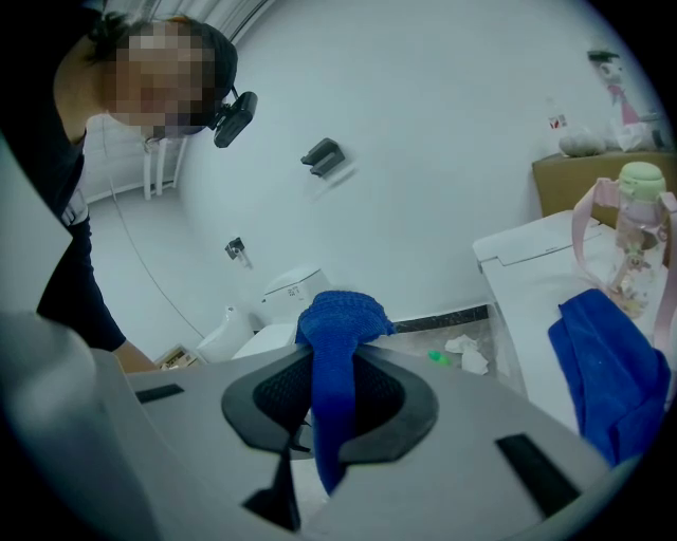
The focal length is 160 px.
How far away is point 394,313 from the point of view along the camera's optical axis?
883mm

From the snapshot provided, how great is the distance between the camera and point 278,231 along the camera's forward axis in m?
1.04

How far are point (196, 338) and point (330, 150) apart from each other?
238.9 centimetres

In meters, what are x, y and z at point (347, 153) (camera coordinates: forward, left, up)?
(0.646, -0.055, 0.516)

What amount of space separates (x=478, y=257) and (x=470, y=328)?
542mm

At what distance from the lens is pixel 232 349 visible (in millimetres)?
1394

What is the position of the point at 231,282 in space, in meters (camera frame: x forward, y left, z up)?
(1.736, 1.266, -0.204)

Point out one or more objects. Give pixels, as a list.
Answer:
- blue cloth [342, 312]

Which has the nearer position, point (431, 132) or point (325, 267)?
point (431, 132)

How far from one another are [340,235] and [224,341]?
1.58 meters

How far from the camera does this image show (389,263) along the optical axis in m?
0.78

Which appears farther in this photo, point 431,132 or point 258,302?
point 258,302

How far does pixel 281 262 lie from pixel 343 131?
909 millimetres

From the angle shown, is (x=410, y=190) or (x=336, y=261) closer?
(x=410, y=190)

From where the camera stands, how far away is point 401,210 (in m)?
0.65

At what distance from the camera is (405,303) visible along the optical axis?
82.4cm

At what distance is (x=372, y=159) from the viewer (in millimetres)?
609

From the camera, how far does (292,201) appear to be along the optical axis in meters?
0.89
